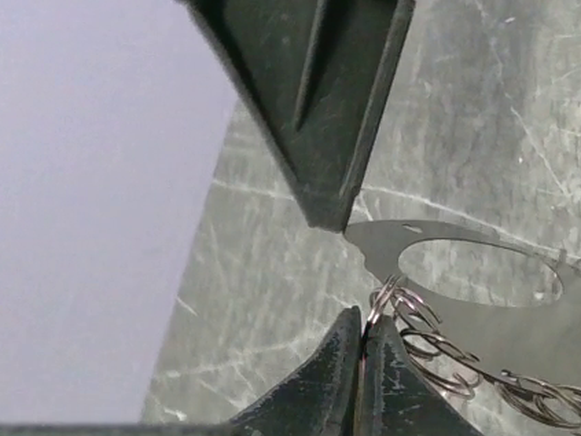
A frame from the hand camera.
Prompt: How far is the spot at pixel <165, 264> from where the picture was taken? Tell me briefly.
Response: 0.726 m or so.

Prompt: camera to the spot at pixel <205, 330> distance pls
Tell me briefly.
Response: About 0.634 m from the camera.

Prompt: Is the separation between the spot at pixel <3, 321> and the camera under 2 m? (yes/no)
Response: Yes

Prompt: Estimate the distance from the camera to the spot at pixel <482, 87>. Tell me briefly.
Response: 0.438 m or so.

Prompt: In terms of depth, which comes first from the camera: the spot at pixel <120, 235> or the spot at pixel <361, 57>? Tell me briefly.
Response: Looks like the spot at pixel <361, 57>.

